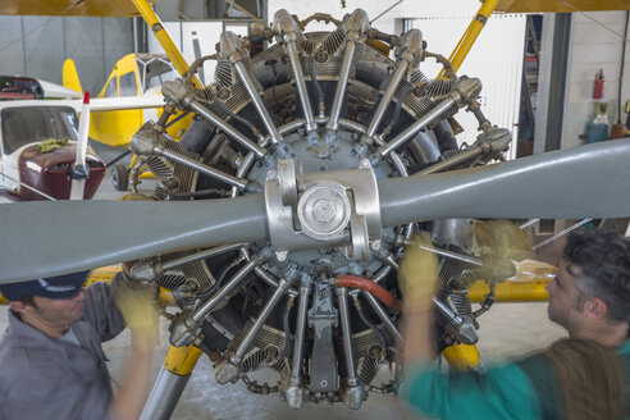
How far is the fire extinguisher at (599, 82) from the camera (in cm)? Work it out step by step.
Edges: (599, 69), (597, 99)
Actual span ≈ 37.8 cm
Apparent span = sqrt((599 - 597)^2 + (99 - 69)^2) = 30 px
Focal length ≈ 630 px
Depth = focal length * actual span / apparent span = 630 * 37.8 / 30 = 793.8 cm
